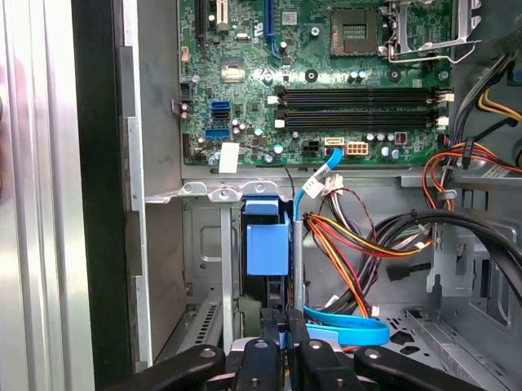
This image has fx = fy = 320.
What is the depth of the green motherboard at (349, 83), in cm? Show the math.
Physical span: about 24.3 cm
Edge pixels: (181, 83), (449, 83)
Span in pixels = 449 - 181 = 268 px
Depth = focal length * physical span / span in pixels = 320 * 24.3 / 268 = 29.0 cm
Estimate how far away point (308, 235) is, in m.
0.320
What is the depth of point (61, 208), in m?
0.331
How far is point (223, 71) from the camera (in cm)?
29.6
